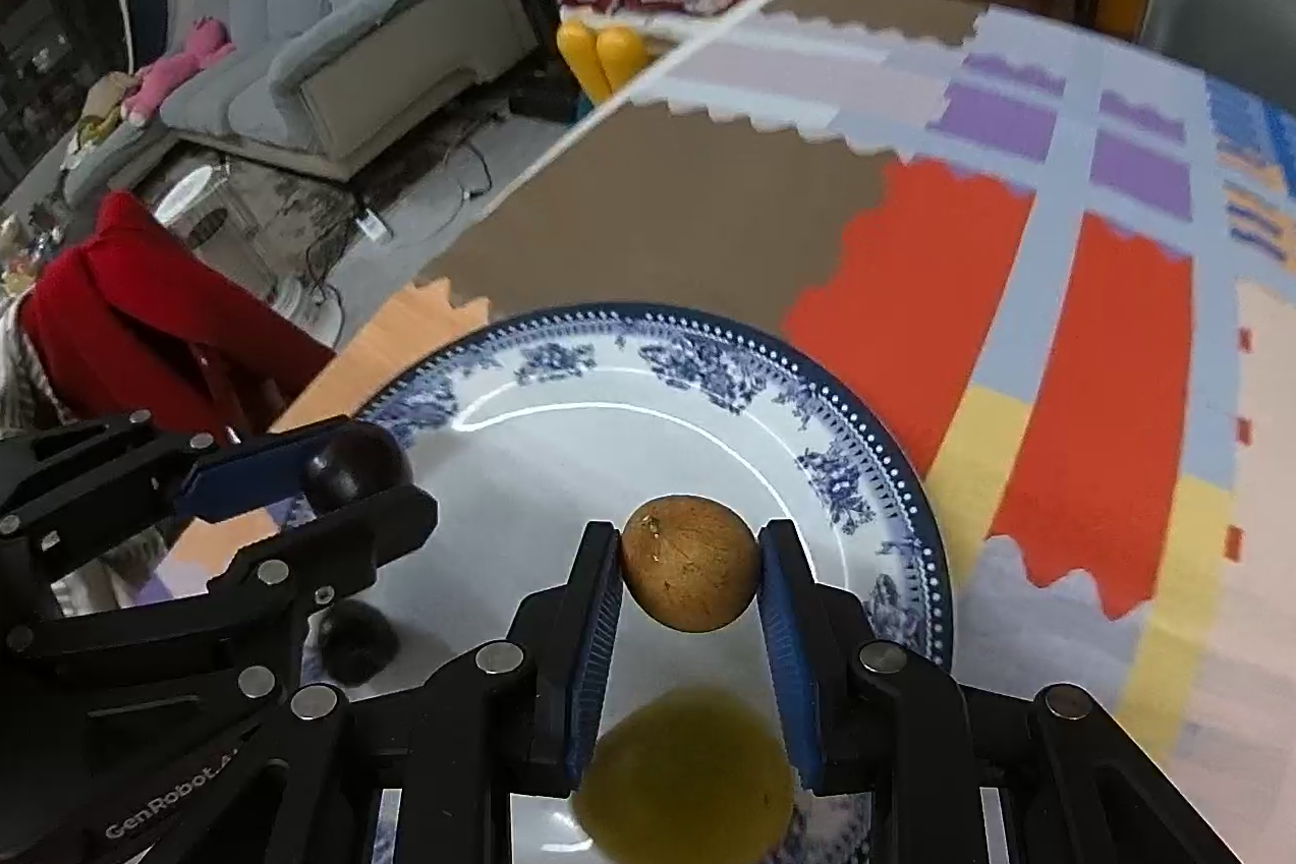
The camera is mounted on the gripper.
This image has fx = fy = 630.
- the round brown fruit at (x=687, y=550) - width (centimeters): 2.5
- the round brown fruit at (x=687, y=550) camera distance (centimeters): 10.5
